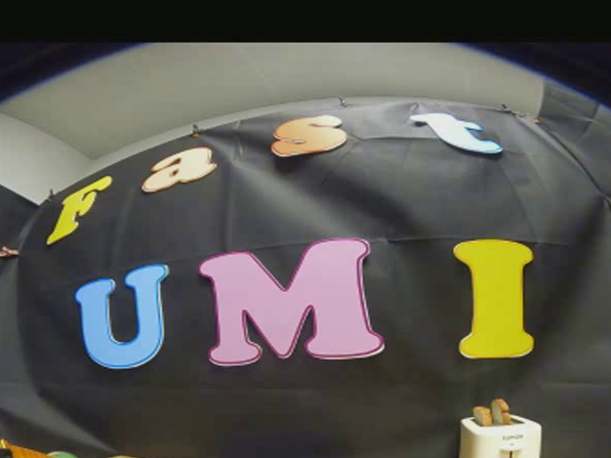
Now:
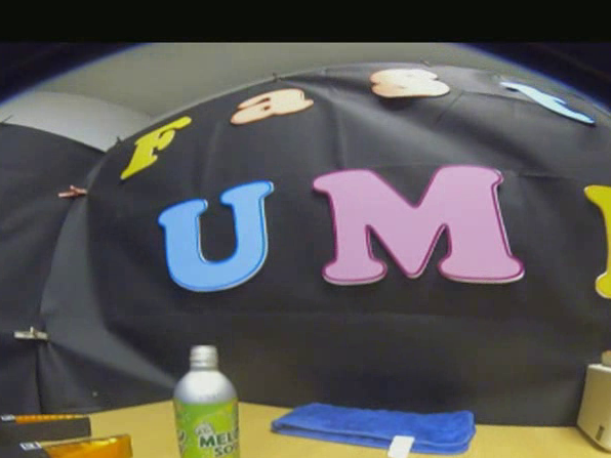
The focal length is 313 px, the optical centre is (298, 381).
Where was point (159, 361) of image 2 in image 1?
[84, 426]
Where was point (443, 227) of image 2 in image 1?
[309, 309]
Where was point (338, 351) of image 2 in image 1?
[226, 422]
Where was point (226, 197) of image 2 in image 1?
[129, 279]
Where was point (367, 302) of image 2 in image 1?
[247, 380]
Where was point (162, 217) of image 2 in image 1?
[78, 294]
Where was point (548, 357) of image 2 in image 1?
[423, 414]
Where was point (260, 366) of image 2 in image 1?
[166, 432]
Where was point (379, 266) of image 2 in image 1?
[254, 349]
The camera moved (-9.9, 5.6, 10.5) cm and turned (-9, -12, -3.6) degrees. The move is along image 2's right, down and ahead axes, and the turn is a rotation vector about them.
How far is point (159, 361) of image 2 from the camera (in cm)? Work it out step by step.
Match in image 1: (84, 426)
Lens distortion: too large to triangulate
Depth ≈ 85.5 cm
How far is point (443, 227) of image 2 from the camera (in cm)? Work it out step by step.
Match in image 1: (309, 309)
Lens distortion: too large to triangulate
Depth ≈ 43.1 cm
